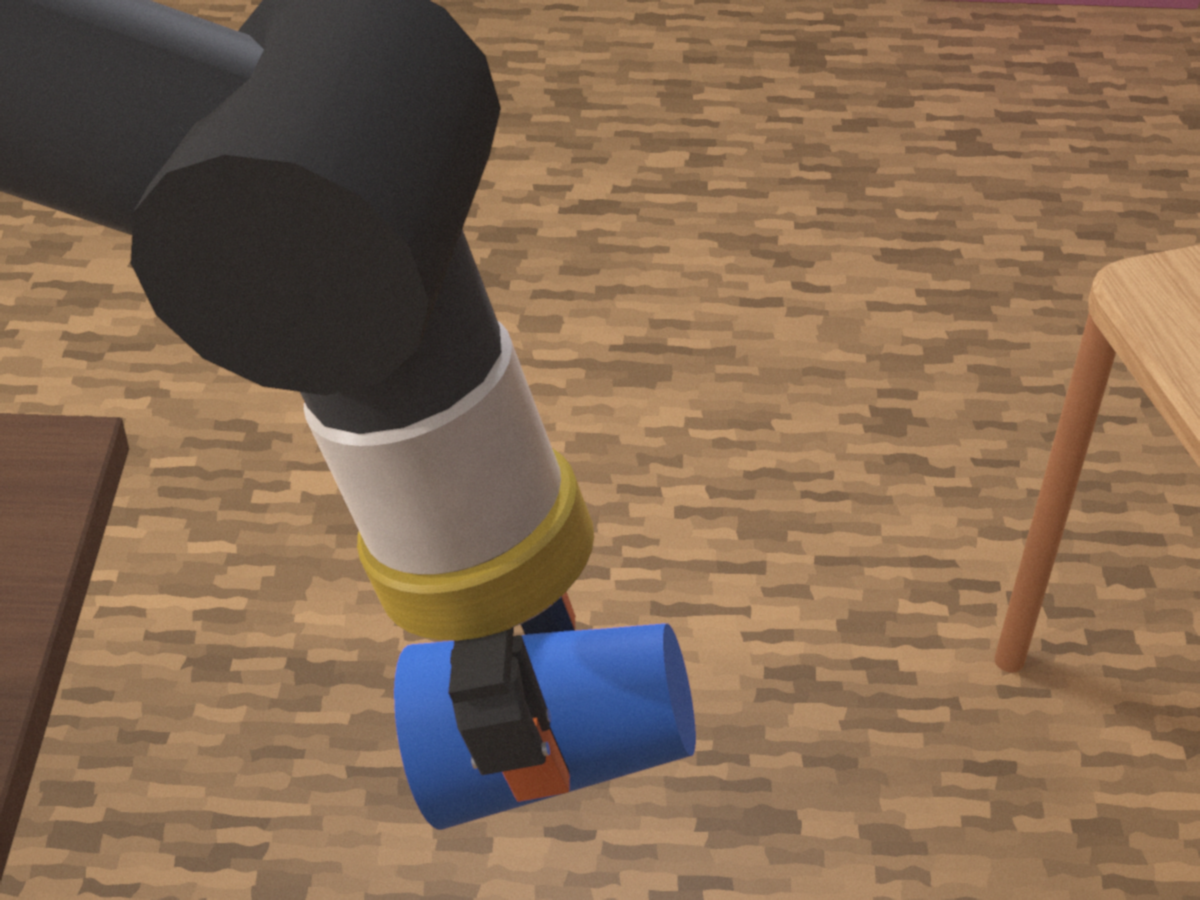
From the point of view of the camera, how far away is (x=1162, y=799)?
1.618m

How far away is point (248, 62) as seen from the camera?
521 millimetres

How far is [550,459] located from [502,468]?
3.0 centimetres

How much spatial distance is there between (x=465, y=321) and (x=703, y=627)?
1.210 metres

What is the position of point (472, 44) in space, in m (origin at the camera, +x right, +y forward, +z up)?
(-0.038, 0.558, 0.122)

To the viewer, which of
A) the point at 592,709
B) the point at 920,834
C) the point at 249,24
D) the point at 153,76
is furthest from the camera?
the point at 920,834

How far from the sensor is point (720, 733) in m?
1.659

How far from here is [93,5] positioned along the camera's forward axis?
1.692 feet

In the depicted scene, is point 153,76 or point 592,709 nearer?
point 153,76

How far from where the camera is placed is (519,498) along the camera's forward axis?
59.2 centimetres

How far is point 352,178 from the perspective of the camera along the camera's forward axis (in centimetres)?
49.1

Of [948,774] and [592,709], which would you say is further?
[948,774]

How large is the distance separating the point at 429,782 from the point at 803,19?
1.976m

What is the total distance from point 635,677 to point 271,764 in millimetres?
1034

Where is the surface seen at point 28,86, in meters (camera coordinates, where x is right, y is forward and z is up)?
(-0.156, 0.505, 0.099)

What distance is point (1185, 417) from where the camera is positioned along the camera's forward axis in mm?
1301

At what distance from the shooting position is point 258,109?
1.644 feet

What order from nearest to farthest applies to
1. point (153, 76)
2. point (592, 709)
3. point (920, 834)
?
point (153, 76) < point (592, 709) < point (920, 834)

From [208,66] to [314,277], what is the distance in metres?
0.066

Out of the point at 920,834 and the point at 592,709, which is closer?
the point at 592,709

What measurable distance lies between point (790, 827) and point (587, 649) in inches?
38.28

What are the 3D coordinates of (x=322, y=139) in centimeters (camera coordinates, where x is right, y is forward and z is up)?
(-7.4, 49.5, 8.3)

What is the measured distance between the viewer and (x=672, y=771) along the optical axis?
5.345 ft
